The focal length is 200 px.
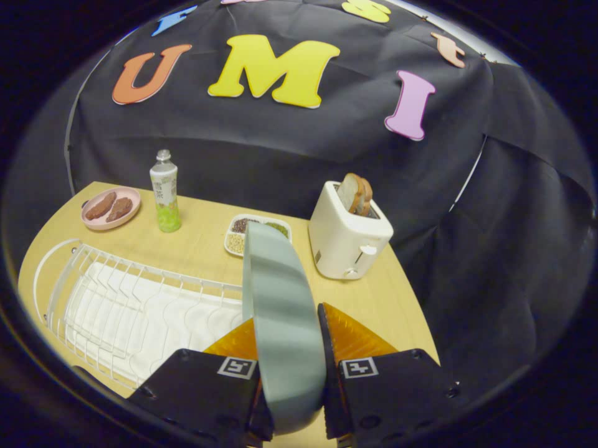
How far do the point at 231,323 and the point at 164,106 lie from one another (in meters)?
0.71

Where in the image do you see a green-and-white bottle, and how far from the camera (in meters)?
(166,193), 0.364 meters

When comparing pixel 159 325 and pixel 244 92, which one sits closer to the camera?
pixel 159 325

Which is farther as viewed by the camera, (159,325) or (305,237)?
(305,237)

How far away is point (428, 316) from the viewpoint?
681 millimetres

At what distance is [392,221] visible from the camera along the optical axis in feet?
2.48

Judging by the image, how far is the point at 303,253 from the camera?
506 millimetres

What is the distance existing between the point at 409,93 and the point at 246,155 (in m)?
0.59

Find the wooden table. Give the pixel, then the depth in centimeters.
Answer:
(199, 246), 43.2 centimeters

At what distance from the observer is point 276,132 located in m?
0.53

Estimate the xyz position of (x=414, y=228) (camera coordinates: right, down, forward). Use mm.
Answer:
(511, 21, 785)

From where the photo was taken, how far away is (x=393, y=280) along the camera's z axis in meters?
0.48

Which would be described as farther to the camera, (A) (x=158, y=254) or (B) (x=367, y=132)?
(B) (x=367, y=132)

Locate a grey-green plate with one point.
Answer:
[280,311]

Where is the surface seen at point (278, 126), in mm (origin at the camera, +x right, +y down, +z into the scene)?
(-62, -325, 516)

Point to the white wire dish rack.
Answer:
[136, 311]

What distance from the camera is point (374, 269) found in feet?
1.69

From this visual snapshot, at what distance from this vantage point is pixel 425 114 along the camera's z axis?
474mm

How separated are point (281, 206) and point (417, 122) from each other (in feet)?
1.92

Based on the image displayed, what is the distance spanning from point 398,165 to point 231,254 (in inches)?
24.16

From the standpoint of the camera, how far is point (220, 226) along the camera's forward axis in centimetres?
51.7

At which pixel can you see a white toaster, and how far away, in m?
(348, 239), 0.373 m
